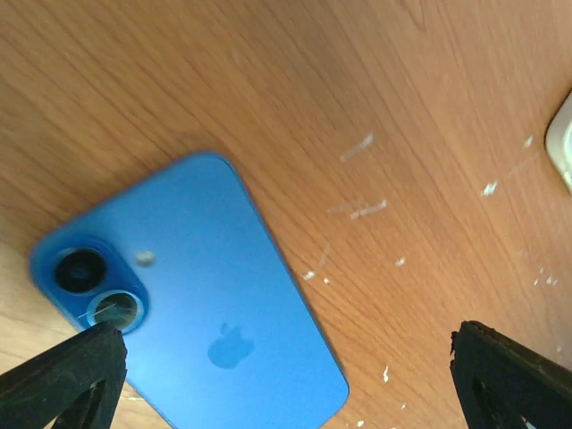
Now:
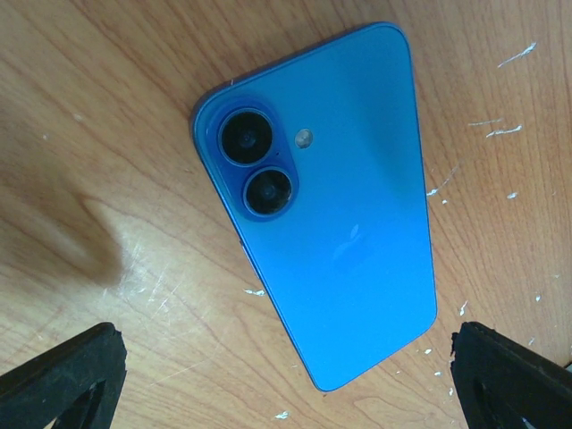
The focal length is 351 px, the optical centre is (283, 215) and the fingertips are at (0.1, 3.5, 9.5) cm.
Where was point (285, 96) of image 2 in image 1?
[117, 227]
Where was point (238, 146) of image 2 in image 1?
[72, 279]
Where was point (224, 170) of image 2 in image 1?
[65, 300]
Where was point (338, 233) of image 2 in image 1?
[207, 333]
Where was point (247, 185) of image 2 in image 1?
[91, 309]
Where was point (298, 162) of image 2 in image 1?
[144, 279]
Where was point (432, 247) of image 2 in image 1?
[324, 325]
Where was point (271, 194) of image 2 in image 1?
[117, 313]
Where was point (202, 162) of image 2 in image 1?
[42, 295]
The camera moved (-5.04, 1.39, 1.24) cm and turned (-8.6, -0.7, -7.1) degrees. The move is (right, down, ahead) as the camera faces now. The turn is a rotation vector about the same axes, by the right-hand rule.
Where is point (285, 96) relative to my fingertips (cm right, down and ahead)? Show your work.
In image 1: (117, 227)
Lens distortion: small
Corrected for the turn = (117, 227) rotated by (8.6, 0.7, 7.1) degrees = (124, 154)
Parallax in x = 124 - 285 = -161 px
Pixels from centre = 124 - 283 = -159 px
Depth = (focal length * move right - pixels from centre * move ahead) / parallax = (351 * (-5.04) - (-159) * 1.24) / (-161) = (-1769.04 - (-197.16)) / (-161) = -1571.88 / (-161) = 9.8 cm
Right of the camera = (x - centre x) * depth / focal length = (285 - 283) * 9.8 / 351 = 0.1 cm
Down from the camera = (y - centre y) * depth / focal length = (96 - 215) * 9.8 / 351 = -3.3 cm
Offset = (right, down, depth) - fingertips = (0.1, -3.3, 9.8) - (0.1, 3.5, 9.5) = (0.0, -6.8, 0.3) cm
Between the fingers? no
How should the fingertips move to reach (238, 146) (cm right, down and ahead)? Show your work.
In image 1: (72, 279)
Lens distortion: small
Corrected for the turn = (72, 279) rotated by (8.6, 0.7, 7.1) degrees = (77, 200)
Parallax in x = 77 - 238 = -161 px
Pixels from centre = 77 - 283 = -206 px
Depth = (focal length * move right - pixels from centre * move ahead) / parallax = (351 * (-5.04) - (-206) * 1.24) / (-161) = (-1769.04 - (-255.44)) / (-161) = -1513.6 / (-161) = 9.4 cm
Right of the camera = (x - centre x) * depth / focal length = (238 - 283) * 9.4 / 351 = -1.2 cm
Down from the camera = (y - centre y) * depth / focal length = (146 - 215) * 9.4 / 351 = -1.8 cm
Offset = (right, down, depth) - fingertips = (-1.2, -1.8, 9.4) - (0.1, 3.5, 9.5) = (-1.3, -5.3, -0.1) cm
Between the fingers? no
